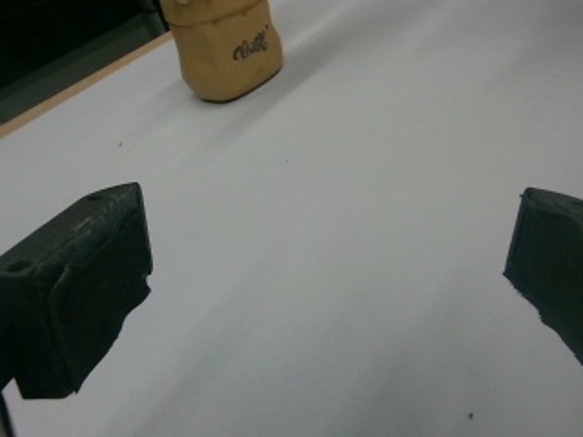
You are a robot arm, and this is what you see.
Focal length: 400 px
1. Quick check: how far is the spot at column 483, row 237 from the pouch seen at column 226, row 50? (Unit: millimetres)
218 millimetres.
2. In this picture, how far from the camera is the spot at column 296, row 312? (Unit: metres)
0.164 metres.
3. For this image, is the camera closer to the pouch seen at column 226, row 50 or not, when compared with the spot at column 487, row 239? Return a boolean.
False
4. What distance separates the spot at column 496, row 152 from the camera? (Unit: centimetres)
20.5 centimetres.
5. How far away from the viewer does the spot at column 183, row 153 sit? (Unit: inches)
10.8 inches.
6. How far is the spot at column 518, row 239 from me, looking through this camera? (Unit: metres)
0.087 metres.
